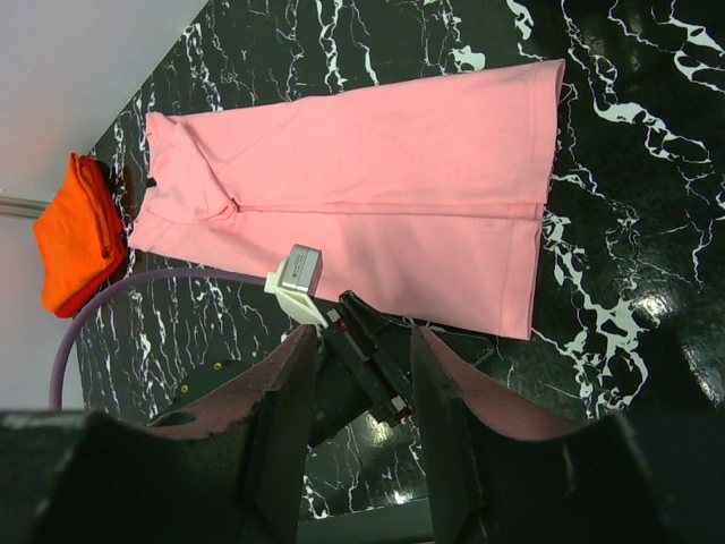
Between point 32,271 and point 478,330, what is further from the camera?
point 32,271

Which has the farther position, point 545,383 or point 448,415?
point 545,383

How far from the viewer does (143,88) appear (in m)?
0.73

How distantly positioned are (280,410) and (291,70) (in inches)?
20.55

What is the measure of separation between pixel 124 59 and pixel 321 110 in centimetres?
41.3

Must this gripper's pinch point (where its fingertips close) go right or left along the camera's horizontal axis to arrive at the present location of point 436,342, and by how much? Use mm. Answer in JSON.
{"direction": "right", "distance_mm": 21}

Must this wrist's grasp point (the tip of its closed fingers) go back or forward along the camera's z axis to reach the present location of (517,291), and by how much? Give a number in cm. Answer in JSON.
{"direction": "forward", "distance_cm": 20.5}

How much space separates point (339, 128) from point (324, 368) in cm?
27.3

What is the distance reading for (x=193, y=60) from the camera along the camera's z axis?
65.1 centimetres

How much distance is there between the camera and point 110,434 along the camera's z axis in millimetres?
38

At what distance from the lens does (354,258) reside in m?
0.46

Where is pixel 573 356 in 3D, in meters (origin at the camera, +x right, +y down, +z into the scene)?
(0.158, 0.061, 0.337)

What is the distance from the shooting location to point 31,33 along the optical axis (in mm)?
605

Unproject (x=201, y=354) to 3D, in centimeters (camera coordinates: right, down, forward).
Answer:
(-22.7, 10.6, 60.5)

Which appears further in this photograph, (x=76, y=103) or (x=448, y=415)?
(x=76, y=103)

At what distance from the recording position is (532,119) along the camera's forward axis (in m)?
0.35

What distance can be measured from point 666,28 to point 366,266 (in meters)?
0.30

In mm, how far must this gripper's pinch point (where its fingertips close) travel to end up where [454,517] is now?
75

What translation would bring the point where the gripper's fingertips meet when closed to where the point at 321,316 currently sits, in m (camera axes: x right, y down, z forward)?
(-0.033, 0.011, 0.188)

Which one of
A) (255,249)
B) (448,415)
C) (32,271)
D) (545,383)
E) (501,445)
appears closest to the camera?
(501,445)

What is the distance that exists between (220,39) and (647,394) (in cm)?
65.4

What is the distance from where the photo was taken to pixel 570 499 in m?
0.04

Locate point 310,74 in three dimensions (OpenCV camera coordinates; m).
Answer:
(-0.065, -0.234, 0.510)

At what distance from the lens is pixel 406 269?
1.381 feet

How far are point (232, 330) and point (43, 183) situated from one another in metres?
0.63

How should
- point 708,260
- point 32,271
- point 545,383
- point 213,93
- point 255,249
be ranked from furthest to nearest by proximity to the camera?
point 32,271, point 213,93, point 255,249, point 545,383, point 708,260

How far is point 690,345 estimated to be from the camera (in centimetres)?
29.5
